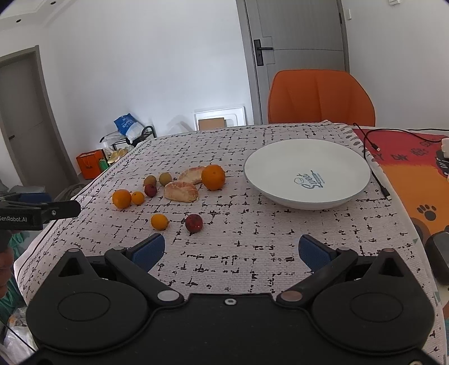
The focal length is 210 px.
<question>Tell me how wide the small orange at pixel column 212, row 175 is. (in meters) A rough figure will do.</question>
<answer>about 0.04m</answer>
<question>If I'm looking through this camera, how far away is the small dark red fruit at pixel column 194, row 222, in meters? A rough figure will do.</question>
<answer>about 0.27m</answer>
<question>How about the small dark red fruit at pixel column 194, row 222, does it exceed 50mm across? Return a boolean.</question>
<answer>false</answer>
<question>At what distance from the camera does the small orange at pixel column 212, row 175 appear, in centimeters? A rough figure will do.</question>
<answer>about 34cm</answer>
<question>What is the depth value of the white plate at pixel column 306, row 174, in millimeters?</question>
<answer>about 344mm</answer>
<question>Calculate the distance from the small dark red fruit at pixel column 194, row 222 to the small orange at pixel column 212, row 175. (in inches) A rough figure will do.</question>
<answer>about 4in</answer>
